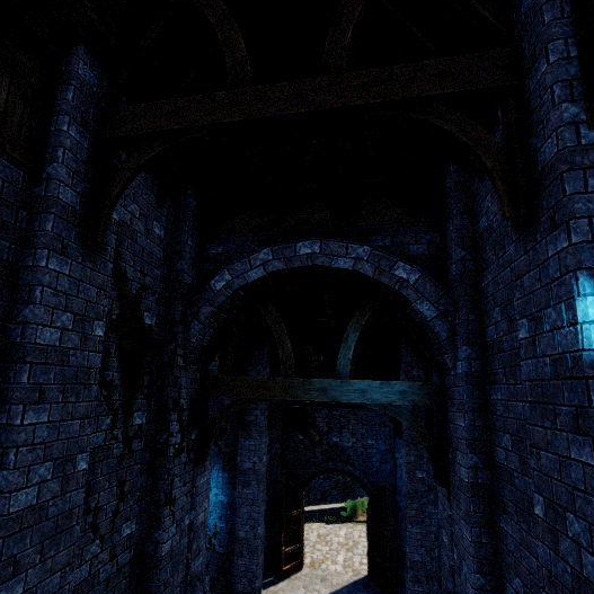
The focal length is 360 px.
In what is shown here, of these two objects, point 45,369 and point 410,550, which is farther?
point 410,550

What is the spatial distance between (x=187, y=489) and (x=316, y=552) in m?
11.5

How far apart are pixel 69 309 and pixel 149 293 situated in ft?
6.74

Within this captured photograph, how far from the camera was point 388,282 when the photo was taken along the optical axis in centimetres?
596

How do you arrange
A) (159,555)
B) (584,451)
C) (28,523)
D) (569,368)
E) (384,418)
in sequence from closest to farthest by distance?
(584,451) < (569,368) < (28,523) < (159,555) < (384,418)

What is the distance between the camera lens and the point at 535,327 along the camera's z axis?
3183 mm

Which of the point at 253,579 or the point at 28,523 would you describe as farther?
the point at 253,579

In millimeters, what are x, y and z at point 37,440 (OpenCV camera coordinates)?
(-2461, 1359, 3174)

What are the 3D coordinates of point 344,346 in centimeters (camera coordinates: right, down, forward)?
(86, 94, 677)

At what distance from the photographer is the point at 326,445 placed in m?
14.3

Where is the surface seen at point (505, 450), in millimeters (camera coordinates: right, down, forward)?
(2508, 1870, 4458)

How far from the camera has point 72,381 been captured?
3.64m

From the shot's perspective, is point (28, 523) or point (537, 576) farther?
point (537, 576)

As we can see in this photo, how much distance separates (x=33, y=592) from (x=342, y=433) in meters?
12.4

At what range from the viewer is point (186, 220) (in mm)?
6616

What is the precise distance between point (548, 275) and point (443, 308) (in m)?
2.76

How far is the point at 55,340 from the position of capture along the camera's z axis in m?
3.45

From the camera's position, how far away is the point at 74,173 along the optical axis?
3.82 meters

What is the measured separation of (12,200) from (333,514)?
74.3 feet

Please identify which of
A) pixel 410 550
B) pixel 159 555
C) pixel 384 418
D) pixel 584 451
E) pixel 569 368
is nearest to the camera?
pixel 584 451

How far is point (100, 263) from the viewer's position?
416 centimetres

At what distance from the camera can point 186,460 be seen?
6166 millimetres

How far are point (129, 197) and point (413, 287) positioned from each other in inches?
179
